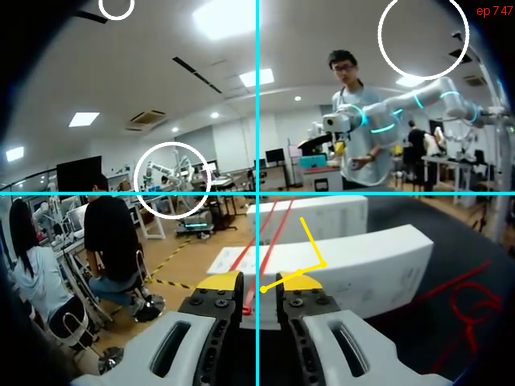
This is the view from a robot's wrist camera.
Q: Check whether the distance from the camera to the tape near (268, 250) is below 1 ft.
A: yes
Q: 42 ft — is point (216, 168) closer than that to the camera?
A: yes
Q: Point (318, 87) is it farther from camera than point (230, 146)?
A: no
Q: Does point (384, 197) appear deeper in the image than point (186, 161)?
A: no
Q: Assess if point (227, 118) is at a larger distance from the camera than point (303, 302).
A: yes
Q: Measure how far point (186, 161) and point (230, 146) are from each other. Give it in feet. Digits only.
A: 6.7
